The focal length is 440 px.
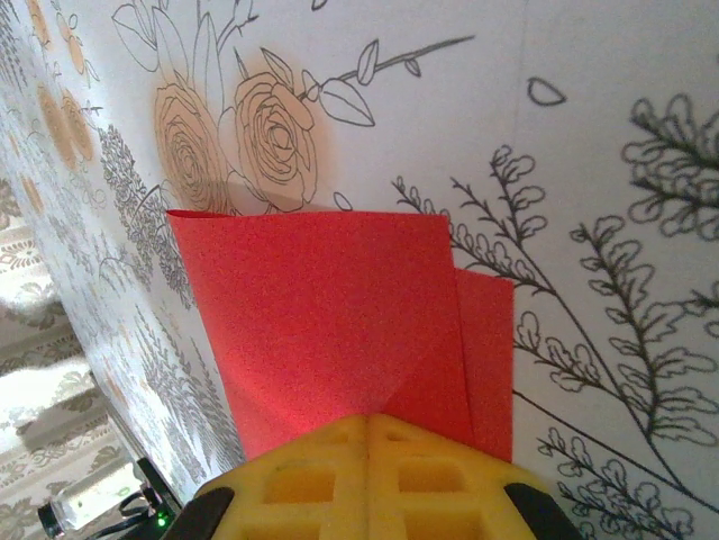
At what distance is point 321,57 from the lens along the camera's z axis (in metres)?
0.066

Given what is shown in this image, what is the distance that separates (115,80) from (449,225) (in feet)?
0.406

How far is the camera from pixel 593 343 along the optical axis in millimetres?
51

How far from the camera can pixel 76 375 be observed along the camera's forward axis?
62.7 cm

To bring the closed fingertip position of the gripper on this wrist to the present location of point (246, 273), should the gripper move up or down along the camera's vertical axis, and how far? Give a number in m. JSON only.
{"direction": "up", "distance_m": 0.035}

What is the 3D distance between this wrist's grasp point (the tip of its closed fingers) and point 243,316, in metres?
0.047

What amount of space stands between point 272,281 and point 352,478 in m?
0.049

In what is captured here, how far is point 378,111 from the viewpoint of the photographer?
6.2 centimetres

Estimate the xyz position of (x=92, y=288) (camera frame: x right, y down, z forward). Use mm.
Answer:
(-194, 14, 313)

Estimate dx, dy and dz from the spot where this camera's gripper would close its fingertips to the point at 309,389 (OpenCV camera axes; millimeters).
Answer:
(-14, -6, 14)

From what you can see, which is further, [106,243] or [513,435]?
[106,243]

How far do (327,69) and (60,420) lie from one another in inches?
29.38

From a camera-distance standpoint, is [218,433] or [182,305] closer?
[182,305]

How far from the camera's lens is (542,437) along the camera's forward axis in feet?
0.203

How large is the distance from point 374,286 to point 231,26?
0.054 m

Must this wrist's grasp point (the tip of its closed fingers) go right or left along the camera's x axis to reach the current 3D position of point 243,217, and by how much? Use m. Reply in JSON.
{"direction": "left", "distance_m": 0.028}

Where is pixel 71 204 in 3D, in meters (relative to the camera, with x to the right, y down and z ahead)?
(-0.170, -0.038, 0.253)

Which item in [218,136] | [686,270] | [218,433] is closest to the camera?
[686,270]

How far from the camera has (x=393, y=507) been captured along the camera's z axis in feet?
0.191

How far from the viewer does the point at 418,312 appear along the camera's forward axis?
72mm

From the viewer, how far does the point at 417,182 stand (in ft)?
0.202

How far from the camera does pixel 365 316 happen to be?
82 millimetres

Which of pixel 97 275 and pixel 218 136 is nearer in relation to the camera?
pixel 218 136

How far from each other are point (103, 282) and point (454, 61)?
281 millimetres

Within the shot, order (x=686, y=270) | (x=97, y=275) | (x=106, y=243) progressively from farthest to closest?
(x=97, y=275) → (x=106, y=243) → (x=686, y=270)

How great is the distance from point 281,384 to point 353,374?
0.109 ft

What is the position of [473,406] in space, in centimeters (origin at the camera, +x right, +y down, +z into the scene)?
(1.8, 2.2, 7.0)
